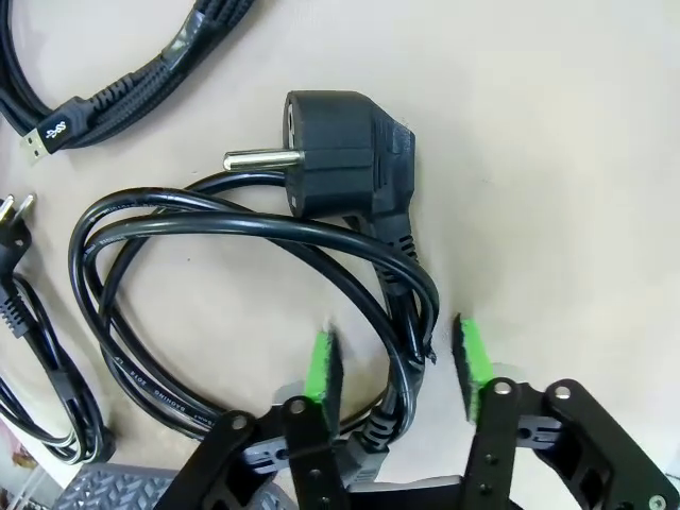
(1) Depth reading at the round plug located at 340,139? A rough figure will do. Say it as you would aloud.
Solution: four inches
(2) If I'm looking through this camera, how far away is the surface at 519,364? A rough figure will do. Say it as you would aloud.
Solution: six inches
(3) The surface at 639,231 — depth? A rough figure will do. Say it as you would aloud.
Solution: five inches
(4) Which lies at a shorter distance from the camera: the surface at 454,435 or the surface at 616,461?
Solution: the surface at 616,461
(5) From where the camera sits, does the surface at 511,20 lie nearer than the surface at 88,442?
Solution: yep
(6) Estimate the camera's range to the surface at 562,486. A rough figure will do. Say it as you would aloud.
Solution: eight inches
